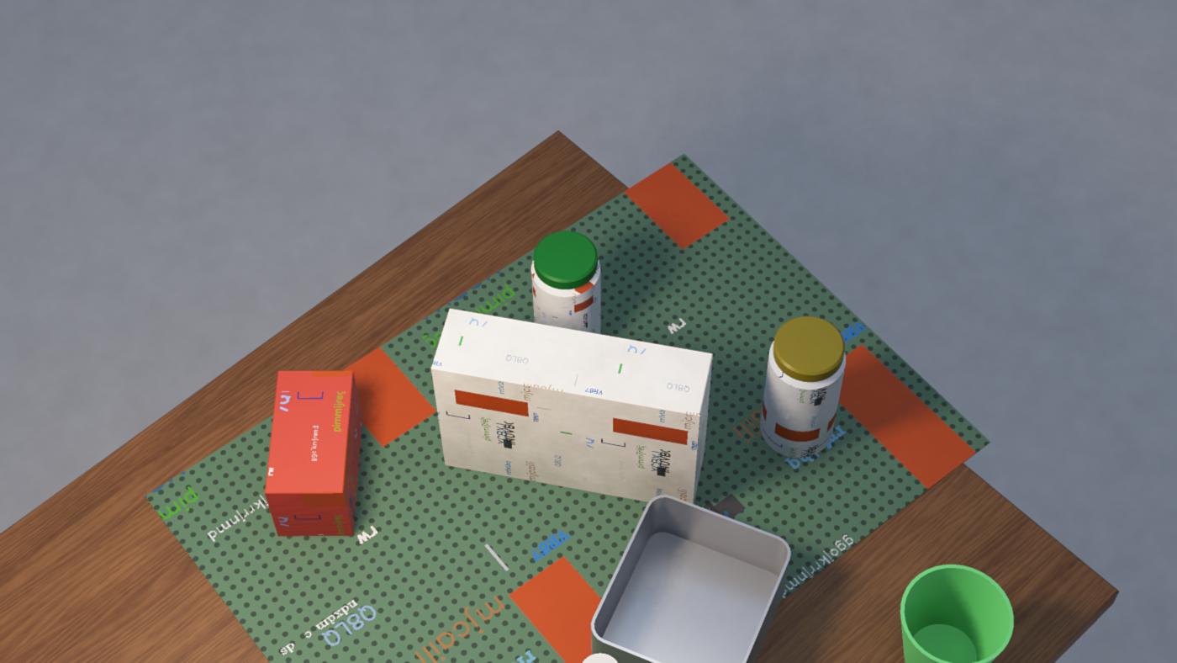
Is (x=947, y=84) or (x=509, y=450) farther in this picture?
(x=947, y=84)

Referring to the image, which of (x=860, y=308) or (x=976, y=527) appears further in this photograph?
(x=860, y=308)

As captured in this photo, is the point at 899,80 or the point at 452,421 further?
the point at 899,80

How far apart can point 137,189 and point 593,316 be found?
1391 millimetres

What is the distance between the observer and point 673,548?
1614 millimetres

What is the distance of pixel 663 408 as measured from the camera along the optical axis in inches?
59.46

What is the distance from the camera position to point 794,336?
5.157ft

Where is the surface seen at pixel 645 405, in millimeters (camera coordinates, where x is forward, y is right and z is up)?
(1512, 46, -59)

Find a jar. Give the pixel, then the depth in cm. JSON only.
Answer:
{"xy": [803, 386], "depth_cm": 156.6}

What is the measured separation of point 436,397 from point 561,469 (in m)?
0.133

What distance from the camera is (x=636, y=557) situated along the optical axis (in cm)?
159.4

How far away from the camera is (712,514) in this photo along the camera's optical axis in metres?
1.563

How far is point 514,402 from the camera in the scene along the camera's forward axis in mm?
1551

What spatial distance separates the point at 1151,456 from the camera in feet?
8.499

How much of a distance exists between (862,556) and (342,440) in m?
0.455

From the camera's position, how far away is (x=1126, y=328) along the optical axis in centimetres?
270.9

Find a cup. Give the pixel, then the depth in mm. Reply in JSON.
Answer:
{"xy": [954, 617], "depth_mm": 1562}

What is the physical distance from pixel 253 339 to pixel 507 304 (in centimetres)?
103.5

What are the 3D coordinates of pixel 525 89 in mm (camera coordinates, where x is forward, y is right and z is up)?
(2974, -100, 382)
